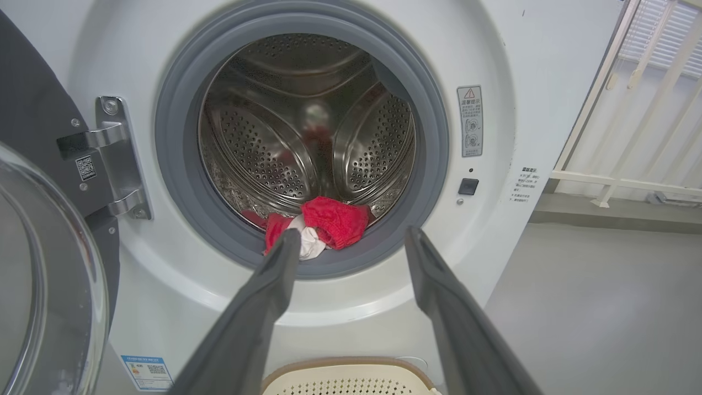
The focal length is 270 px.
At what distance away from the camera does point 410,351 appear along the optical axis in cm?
46.3

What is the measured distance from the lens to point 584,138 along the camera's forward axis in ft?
4.276

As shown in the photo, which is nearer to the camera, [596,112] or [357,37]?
[357,37]

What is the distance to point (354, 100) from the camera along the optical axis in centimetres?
57.1

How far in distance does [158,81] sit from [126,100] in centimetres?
4.0

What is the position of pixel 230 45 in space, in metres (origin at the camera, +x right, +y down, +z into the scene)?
(-0.110, -0.140, 0.238)

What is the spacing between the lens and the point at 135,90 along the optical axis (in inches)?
9.82

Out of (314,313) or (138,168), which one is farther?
(314,313)

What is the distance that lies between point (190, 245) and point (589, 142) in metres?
1.772

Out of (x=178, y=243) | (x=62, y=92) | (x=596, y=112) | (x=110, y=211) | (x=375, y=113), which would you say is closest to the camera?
(x=62, y=92)

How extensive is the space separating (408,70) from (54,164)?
31.1 centimetres

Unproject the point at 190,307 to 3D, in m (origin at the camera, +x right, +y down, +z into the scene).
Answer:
(-0.220, 0.152, 0.367)

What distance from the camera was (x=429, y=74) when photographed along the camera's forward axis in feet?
0.884

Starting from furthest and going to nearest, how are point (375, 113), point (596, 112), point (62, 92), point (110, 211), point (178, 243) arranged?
point (596, 112), point (375, 113), point (178, 243), point (110, 211), point (62, 92)

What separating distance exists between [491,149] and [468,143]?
0.098 feet

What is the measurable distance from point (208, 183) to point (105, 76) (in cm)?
15.6

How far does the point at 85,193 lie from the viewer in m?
0.229

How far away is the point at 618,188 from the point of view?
4.760 feet

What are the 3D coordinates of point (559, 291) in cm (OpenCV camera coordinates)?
(68.8, 30.9, 86.5)

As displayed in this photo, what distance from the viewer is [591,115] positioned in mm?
1238

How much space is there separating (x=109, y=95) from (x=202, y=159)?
111 mm

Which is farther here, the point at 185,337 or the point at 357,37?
the point at 185,337

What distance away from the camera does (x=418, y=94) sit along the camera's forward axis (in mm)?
275
